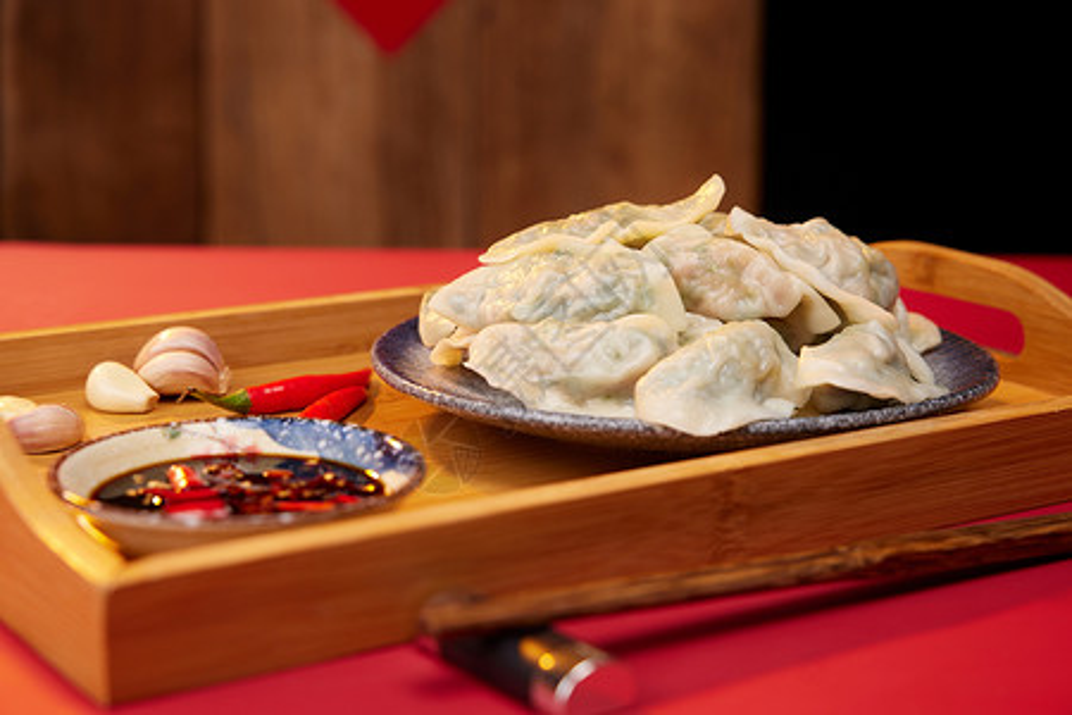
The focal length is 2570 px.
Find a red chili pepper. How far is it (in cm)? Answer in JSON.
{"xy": [287, 392], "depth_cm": 88.7}
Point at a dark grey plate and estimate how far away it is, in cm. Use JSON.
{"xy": [653, 437], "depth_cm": 77.6}
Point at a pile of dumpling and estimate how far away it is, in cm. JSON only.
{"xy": [682, 320], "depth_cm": 82.8}
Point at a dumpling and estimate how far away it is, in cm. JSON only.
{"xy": [563, 287], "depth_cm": 83.0}
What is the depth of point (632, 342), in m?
0.808
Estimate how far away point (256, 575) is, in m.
0.673
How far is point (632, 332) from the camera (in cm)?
81.0
